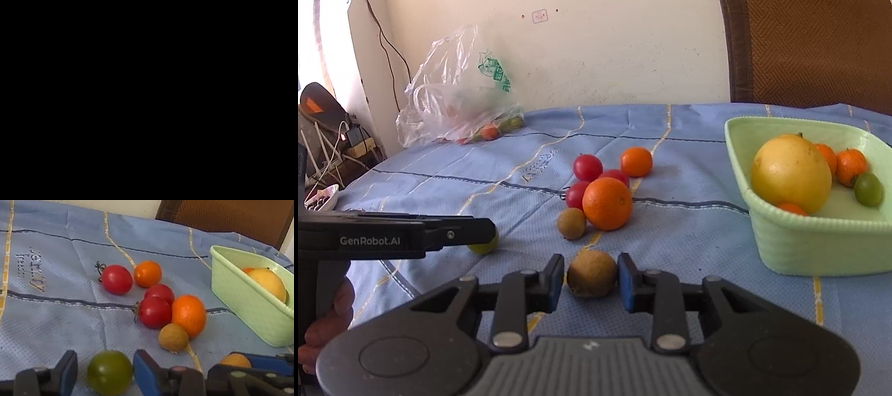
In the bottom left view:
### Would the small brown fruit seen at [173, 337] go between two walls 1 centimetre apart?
Nope

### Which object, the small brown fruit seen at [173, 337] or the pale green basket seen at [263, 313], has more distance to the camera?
pale green basket

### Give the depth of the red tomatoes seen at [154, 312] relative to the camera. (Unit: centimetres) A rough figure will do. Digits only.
23

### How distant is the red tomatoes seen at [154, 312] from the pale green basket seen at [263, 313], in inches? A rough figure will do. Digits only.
5

